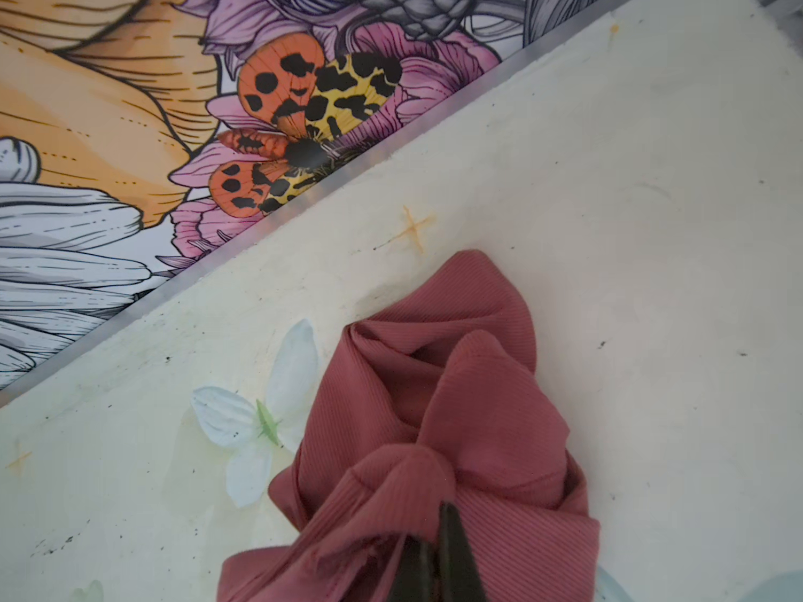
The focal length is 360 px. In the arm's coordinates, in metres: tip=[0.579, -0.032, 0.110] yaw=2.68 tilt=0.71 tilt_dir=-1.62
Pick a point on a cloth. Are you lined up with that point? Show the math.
Cloth: at (418, 356)
Spot straight below the gripper: (491, 456)
Gap right in the picture ≈ -0.033 m
Gap up in the picture ≈ 0.047 m
Picture right, in the arm's axes = (cos(yaw), sin(yaw)) = (cos(2.68), sin(2.68)) = (-0.895, 0.445)
Picture up, in the arm's axes = (-sin(yaw), cos(yaw)) = (-0.445, -0.895)
Move = gap right × picture right + gap up × picture up = -0.033 × (-0.895, 0.445) + 0.047 × (-0.445, -0.895) = (0.009, -0.057) m
Target = tip + move = (0.579, -0.032) + (0.009, -0.057) = (0.588, -0.089) m
Distance to move = √(0.009² + (-0.057)²) = 0.058 m
Lined up (within 0.02 m)? 0.058 ≥ 0.02, so no
